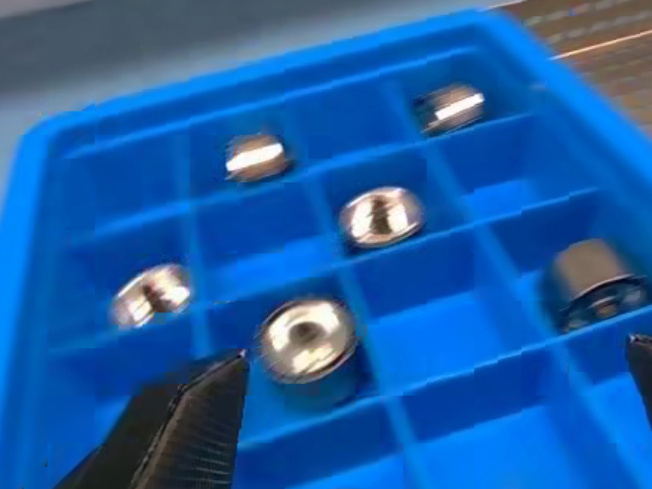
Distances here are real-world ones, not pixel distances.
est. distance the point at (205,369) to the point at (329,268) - 0.133 metres.
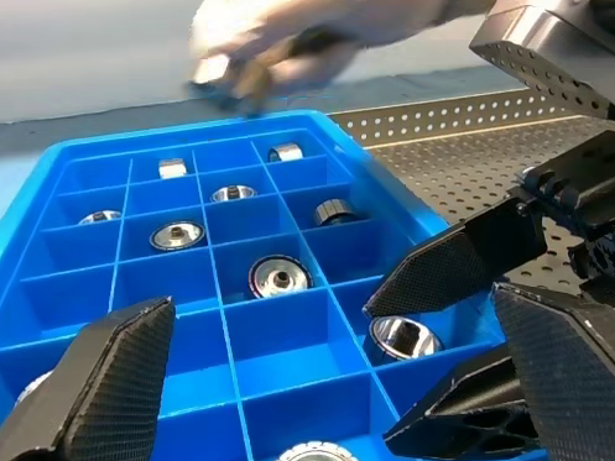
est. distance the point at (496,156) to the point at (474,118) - 0.084 metres.
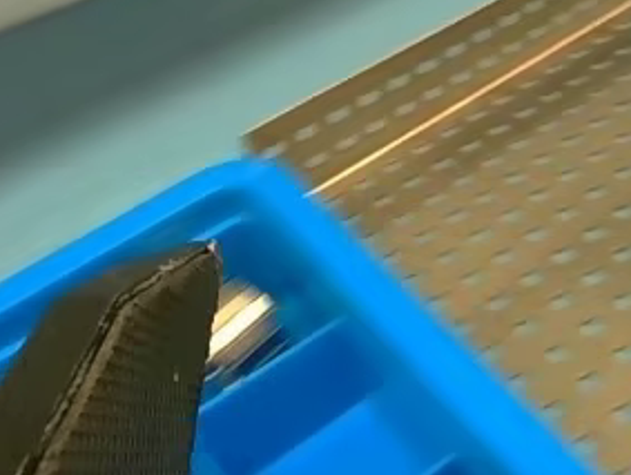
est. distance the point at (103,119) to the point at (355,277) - 0.257 metres.
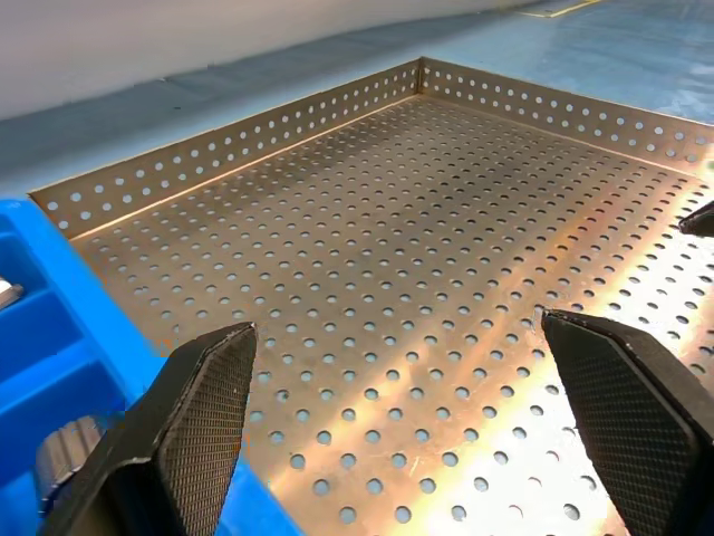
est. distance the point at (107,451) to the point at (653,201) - 0.414 metres.
